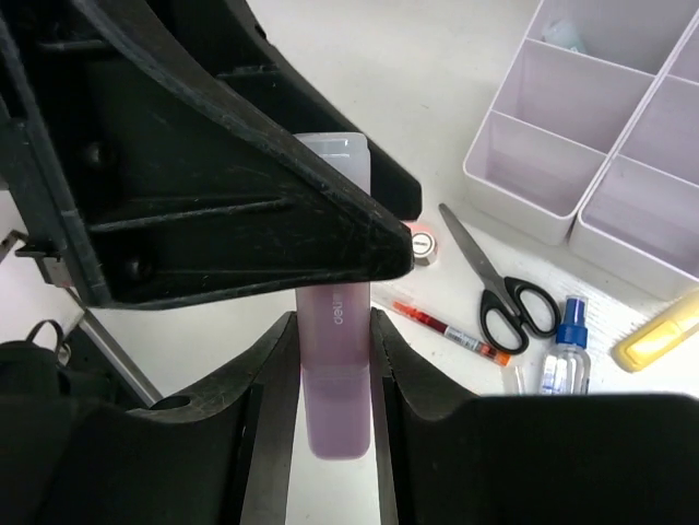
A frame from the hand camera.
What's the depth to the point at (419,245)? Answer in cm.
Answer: 39.4 cm.
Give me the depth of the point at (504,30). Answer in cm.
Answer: 45.6 cm.
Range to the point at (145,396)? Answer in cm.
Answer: 47.5 cm.
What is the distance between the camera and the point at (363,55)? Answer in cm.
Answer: 50.9 cm.
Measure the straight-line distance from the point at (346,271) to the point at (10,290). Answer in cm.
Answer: 68.4 cm.
